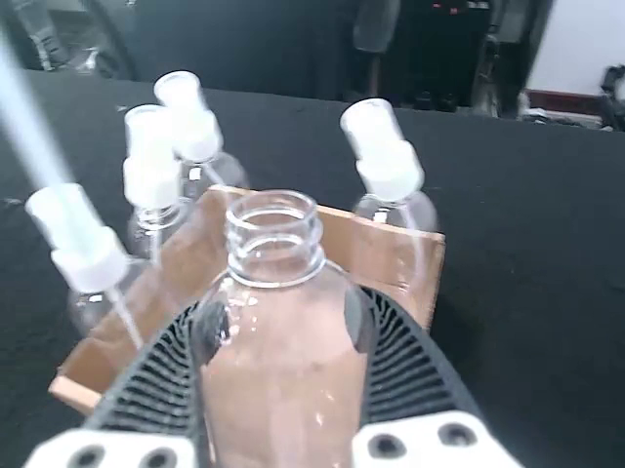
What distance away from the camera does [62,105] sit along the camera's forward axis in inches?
19.29

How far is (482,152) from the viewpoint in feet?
1.206

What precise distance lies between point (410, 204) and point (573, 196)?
0.193 metres

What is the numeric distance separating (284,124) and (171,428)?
1.230ft

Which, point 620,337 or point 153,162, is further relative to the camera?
point 620,337

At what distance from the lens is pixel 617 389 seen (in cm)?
23.3

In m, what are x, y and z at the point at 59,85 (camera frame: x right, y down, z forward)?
(-0.290, -0.170, 0.522)

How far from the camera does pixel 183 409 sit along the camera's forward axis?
0.087 meters

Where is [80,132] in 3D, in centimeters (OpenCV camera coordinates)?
(-23.0, -10.0, 45.4)

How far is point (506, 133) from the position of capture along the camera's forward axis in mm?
383

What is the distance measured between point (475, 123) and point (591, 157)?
0.095 m

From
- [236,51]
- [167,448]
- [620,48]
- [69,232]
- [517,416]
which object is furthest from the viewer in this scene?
[620,48]

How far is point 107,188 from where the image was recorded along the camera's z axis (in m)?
0.394

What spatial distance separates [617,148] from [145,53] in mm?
747

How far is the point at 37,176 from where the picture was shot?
1.334 ft

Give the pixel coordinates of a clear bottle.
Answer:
(274, 239)

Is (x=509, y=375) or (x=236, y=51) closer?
(x=509, y=375)

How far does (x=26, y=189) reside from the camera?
0.394m

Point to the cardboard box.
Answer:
(422,261)
